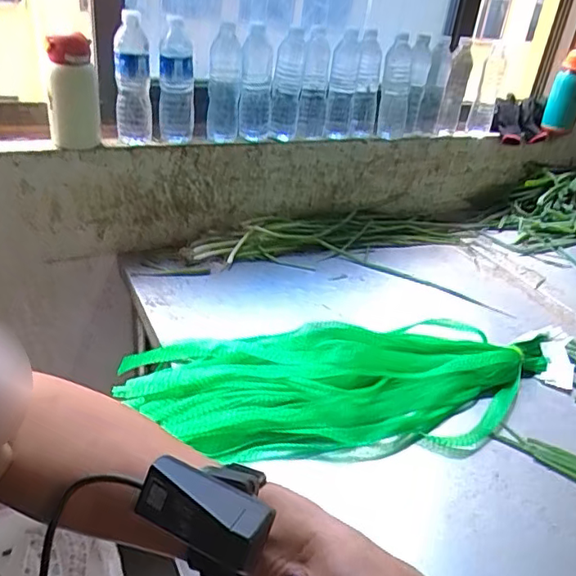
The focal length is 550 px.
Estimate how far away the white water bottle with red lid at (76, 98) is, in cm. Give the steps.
Opposite edges: (70, 33), (76, 149)
True size ≈ 20.8 cm
Apparent size = √((76 - 70)² + (149 - 33)²) = 116 px
Depth = focal length × true size / apparent size = 550 × 20.8 / 116 = 98.6 cm
